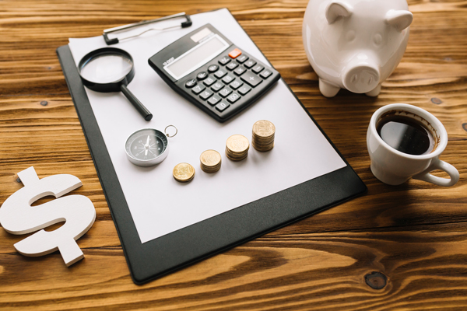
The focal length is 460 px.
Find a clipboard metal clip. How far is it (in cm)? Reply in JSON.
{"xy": [145, 22], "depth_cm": 58.7}
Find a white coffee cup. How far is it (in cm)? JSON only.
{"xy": [407, 162], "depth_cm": 42.3}
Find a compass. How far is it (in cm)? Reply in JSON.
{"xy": [148, 146], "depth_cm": 47.8}
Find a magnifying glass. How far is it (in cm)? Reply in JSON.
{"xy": [110, 74], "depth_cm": 53.4}
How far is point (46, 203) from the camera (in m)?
0.45
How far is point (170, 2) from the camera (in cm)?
63.2
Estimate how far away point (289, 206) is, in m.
0.45
